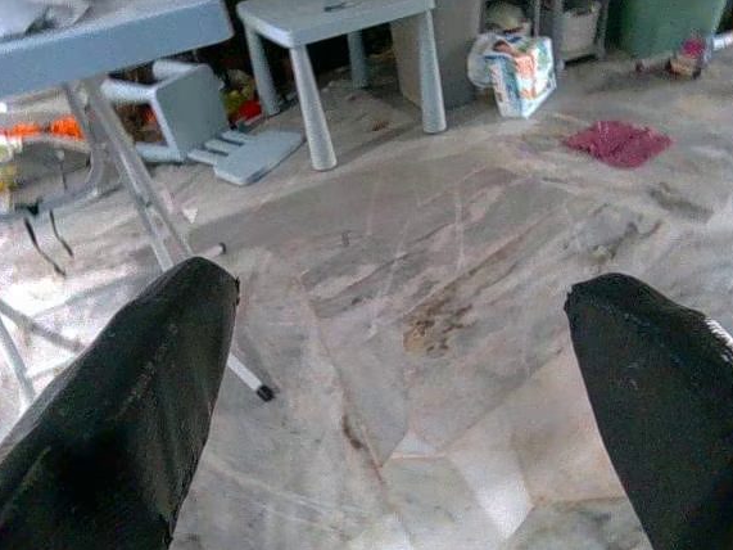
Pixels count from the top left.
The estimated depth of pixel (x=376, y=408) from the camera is 102.6cm.
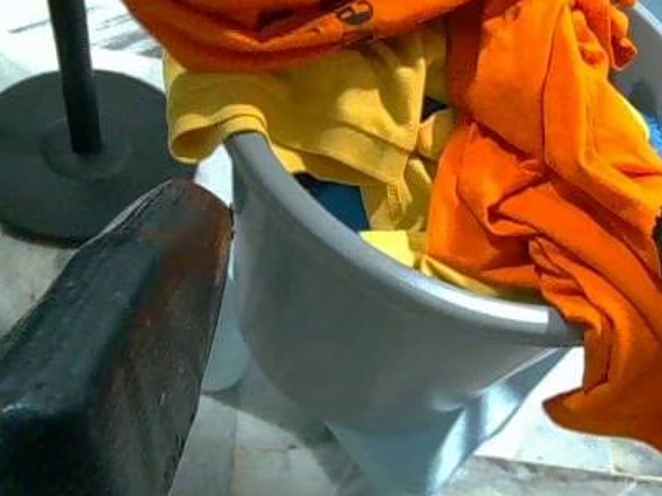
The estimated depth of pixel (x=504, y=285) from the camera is 31.9cm.
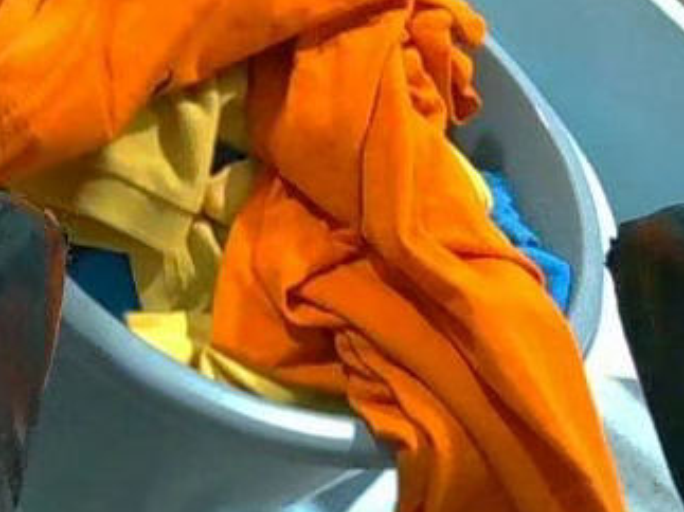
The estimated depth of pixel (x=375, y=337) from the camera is 32.0cm.
